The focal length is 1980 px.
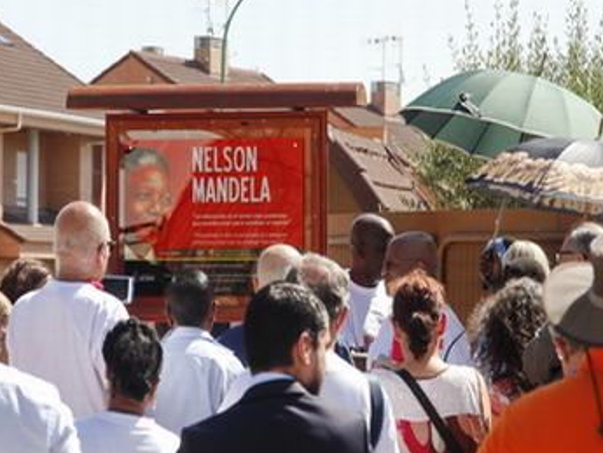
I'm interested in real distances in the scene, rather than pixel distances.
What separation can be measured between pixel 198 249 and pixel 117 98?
47.3 inches

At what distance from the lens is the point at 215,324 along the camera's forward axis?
13.6 meters

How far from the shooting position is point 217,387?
26.9ft

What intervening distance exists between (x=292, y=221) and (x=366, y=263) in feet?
11.2

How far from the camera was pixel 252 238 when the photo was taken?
1385cm

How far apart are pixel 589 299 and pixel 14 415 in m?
1.64

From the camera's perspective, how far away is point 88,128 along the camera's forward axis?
49850mm

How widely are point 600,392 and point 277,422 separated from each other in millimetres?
1726

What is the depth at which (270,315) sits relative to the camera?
19.5 feet

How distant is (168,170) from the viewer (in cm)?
1405

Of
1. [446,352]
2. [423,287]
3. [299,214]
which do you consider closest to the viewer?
[423,287]

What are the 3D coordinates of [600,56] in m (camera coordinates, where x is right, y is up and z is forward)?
(4.98, 2.83, 33.36)

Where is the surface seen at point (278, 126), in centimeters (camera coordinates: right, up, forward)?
(-16, 70, 1385)

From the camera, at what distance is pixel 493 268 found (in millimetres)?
9494

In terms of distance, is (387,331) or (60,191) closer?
(387,331)

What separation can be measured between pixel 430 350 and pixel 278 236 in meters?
6.31

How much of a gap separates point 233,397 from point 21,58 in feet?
153

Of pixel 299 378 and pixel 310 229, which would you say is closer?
pixel 299 378

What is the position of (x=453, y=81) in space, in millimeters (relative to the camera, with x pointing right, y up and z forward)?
(1147, 1095, 15041)

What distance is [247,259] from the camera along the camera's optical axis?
1375 cm

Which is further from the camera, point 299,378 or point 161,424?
point 161,424

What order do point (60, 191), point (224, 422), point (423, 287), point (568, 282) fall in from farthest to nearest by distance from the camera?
point (60, 191)
point (423, 287)
point (224, 422)
point (568, 282)

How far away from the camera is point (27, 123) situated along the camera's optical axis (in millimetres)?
48196
